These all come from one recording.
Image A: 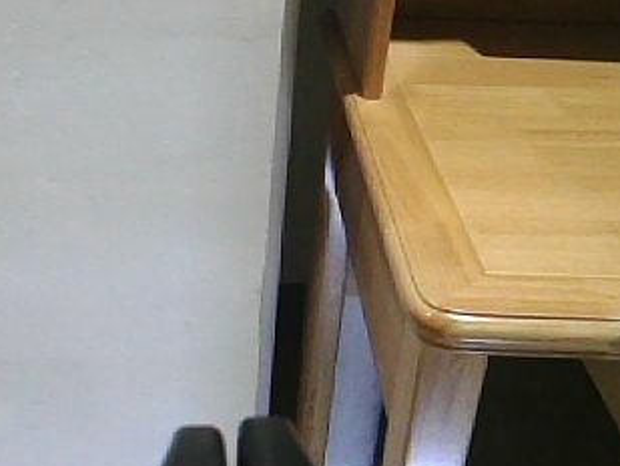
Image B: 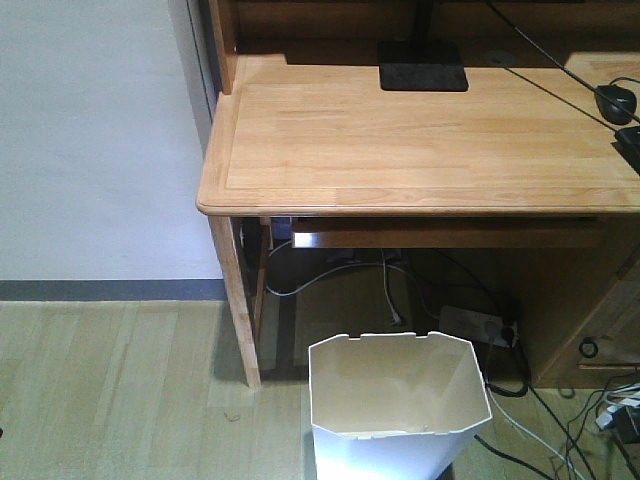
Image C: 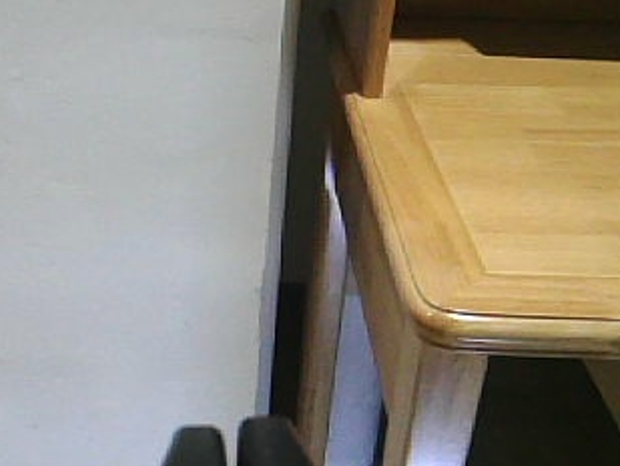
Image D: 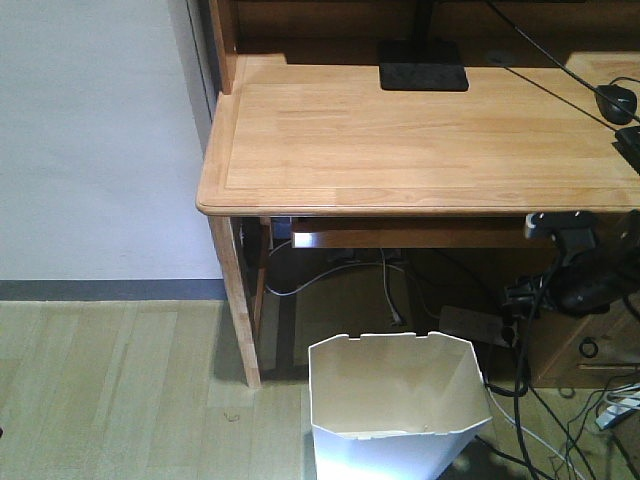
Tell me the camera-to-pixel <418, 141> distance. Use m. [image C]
0.700 m
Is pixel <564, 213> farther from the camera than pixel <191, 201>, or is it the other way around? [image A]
pixel <191, 201>
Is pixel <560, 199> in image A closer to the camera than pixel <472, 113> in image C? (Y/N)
Y
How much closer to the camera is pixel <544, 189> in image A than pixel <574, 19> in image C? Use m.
0.320 m
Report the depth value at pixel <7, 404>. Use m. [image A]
0.875 m
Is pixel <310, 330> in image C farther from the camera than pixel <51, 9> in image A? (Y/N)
Y
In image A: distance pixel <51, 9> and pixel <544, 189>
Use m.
0.366 m
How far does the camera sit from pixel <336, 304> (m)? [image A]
1.028 m
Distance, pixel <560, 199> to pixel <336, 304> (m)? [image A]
0.420 m
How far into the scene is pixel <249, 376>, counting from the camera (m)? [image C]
0.880 m
